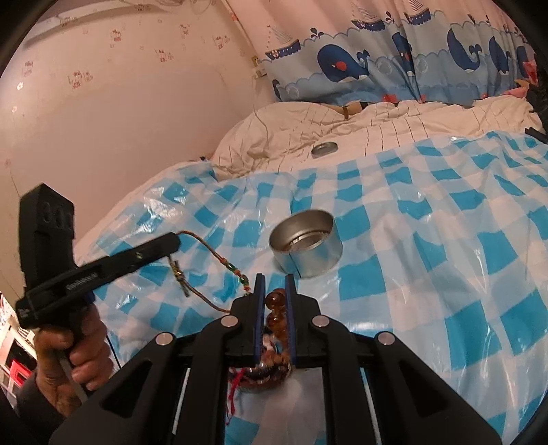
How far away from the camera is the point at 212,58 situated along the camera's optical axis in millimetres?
1031

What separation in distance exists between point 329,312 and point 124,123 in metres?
1.04

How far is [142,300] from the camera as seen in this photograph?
344 millimetres

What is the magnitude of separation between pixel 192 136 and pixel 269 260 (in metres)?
0.94

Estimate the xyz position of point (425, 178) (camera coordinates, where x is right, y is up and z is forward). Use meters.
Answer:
(0.296, 0.101, 0.328)

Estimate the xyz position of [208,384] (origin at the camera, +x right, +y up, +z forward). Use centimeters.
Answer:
(-2.0, -4.7, 4.9)

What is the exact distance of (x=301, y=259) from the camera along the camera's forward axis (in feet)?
0.88

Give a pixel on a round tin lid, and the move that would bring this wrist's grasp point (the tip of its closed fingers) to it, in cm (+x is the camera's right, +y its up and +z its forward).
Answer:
[324, 148], offset (18.2, 33.6, 59.4)

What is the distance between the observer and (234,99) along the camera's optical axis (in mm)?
1199

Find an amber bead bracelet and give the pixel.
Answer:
[275,303]

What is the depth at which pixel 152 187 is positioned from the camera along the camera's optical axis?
523 mm

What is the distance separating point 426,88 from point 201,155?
1196mm

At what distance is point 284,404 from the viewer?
14.4cm

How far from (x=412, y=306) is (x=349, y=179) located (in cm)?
35.6

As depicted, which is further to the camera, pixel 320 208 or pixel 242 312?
pixel 320 208

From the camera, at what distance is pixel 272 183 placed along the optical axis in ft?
1.53

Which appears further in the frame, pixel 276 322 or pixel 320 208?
pixel 320 208

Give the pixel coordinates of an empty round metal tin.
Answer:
(304, 243)

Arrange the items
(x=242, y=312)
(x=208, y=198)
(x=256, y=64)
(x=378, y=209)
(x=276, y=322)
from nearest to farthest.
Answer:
(x=242, y=312)
(x=276, y=322)
(x=378, y=209)
(x=208, y=198)
(x=256, y=64)

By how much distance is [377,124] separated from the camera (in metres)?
0.70
